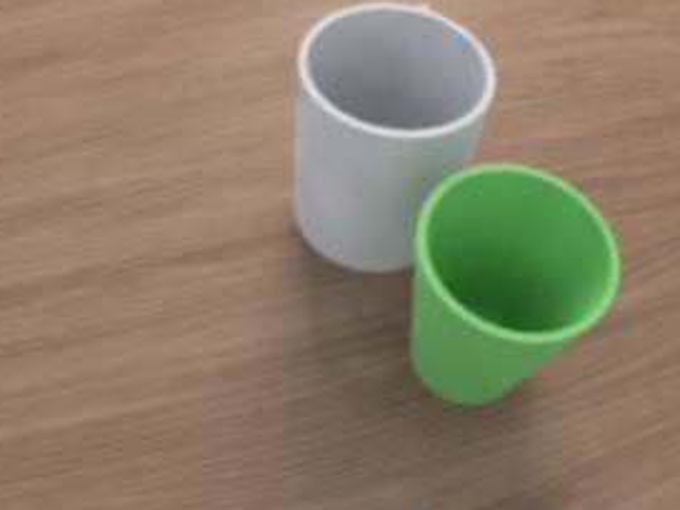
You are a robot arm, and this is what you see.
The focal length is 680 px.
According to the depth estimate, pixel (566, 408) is 28.9 cm from the camera.
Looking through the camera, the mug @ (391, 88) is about 32.3 cm away.
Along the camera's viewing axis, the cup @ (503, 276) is 28.9 cm out.
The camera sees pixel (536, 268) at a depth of 27.4 cm.
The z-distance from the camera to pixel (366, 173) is 26.1 cm.
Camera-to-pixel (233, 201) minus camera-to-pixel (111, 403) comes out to 6.0 cm.
